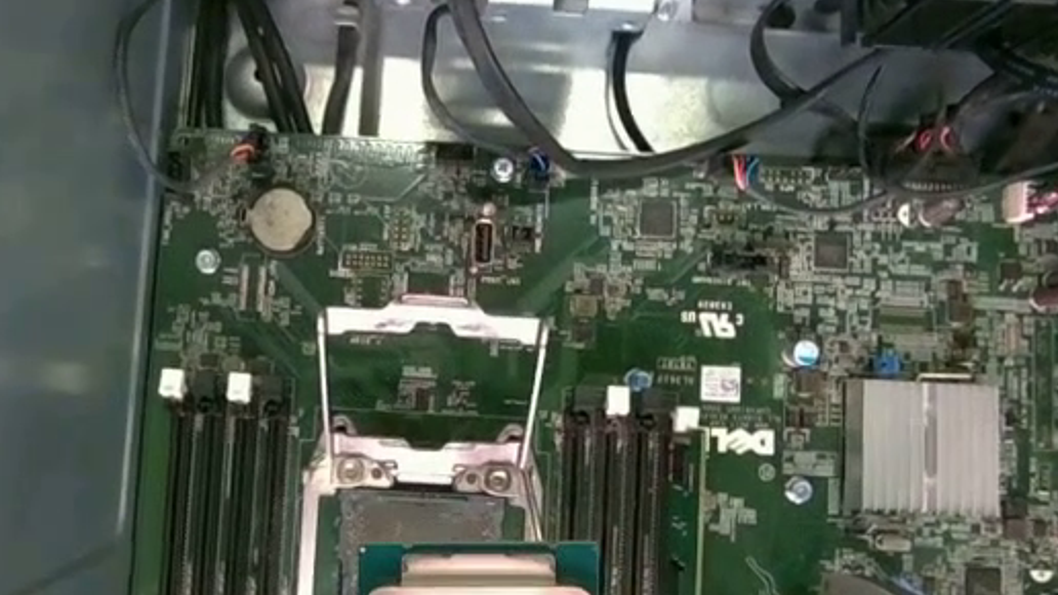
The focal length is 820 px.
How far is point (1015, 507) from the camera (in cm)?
26.0
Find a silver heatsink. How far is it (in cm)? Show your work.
Pixel: (919, 440)
Endpoints: (845, 445), (998, 450)
Size in the image = √((998 - 845)² + (450 - 445)²) = 153 px
Actual size ≈ 4.7 cm
Depth = focal length × actual size / size in the image = 820 × 4.7 / 153 = 25.2 cm
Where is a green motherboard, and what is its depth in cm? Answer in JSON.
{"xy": [710, 321], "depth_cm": 26.5}
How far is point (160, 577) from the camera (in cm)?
25.2
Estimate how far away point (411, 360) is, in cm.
26.3
